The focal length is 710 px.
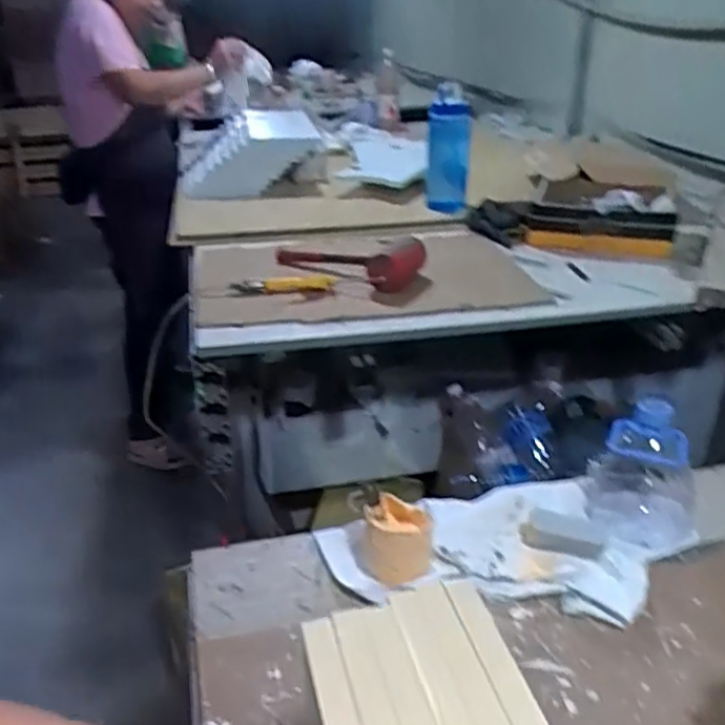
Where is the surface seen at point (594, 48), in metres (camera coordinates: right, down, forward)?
(0.779, -1.054, 2.394)

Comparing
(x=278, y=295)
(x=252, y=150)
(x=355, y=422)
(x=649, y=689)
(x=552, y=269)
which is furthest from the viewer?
(x=252, y=150)

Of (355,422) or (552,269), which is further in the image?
(355,422)

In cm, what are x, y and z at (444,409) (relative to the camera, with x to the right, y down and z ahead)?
(19.7, 11.2, 170.3)

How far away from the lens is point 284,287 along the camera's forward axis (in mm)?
1388

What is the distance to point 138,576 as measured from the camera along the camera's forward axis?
202.6 cm

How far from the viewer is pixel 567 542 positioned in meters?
0.661

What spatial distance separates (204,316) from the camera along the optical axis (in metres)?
1.461

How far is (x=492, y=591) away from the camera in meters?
0.626

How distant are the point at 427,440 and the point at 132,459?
1439 mm

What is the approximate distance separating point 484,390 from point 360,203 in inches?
24.46

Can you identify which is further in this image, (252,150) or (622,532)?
(252,150)

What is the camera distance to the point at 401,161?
2.204 m

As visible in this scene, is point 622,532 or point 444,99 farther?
point 444,99

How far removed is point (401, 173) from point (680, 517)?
165.4 cm

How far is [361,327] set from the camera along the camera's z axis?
1.273 metres

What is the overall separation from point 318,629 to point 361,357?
989mm

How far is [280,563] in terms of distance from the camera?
675 mm

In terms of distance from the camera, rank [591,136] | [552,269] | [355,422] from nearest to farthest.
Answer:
[552,269] → [355,422] → [591,136]

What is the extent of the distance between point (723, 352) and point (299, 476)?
112.5cm

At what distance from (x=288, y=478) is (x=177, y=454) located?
2.991ft

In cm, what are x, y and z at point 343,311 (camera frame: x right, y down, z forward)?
(-3.6, -9.5, 132.1)

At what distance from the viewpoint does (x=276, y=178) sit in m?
2.285
